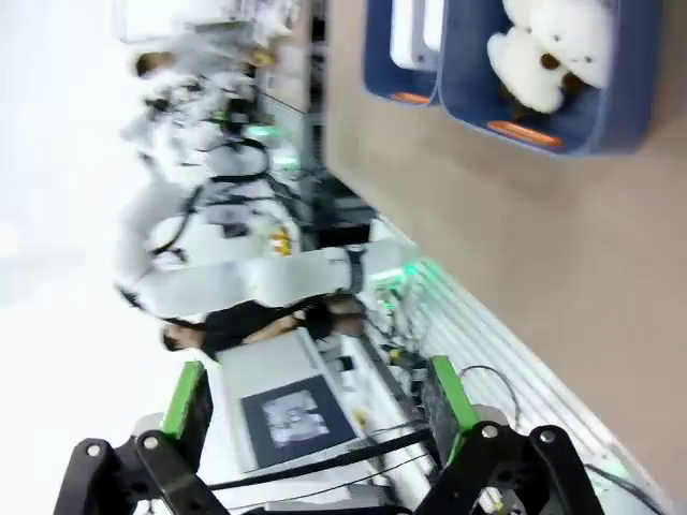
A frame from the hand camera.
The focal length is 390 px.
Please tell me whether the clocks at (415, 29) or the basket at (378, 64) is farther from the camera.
the basket
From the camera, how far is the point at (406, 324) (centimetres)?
approx. 99.4 centimeters
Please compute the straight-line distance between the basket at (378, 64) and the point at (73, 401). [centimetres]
approx. 383.9 centimeters
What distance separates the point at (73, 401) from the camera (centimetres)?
approx. 286.9 centimeters
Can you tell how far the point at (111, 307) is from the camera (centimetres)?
approx. 345.6 centimeters
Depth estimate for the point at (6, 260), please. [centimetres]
approx. 320.5 centimeters
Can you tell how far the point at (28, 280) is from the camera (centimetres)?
approx. 342.3 centimeters
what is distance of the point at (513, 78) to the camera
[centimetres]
approx. 31.4 centimeters
